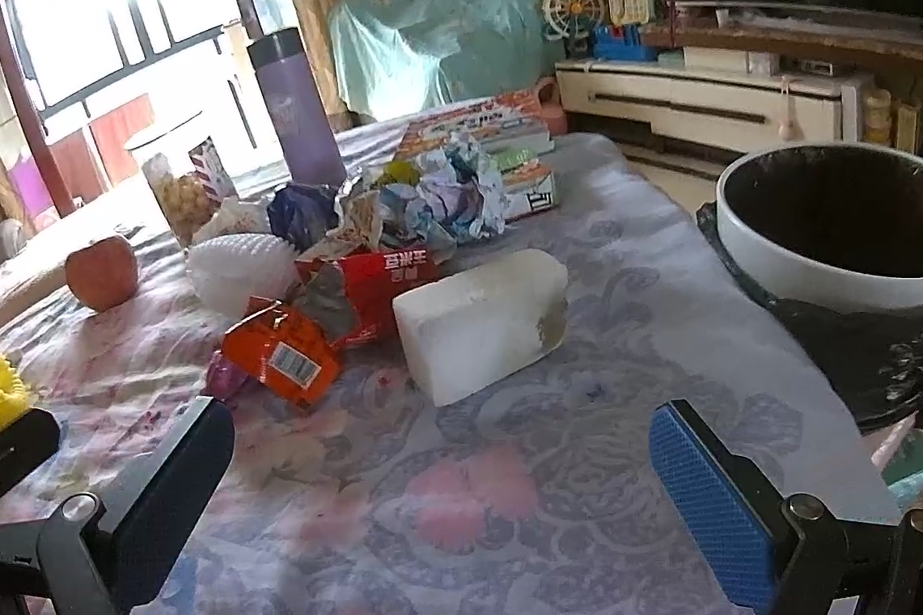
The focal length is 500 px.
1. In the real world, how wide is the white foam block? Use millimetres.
51 mm
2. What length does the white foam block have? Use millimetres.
75 mm
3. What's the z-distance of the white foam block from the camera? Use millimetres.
209 mm
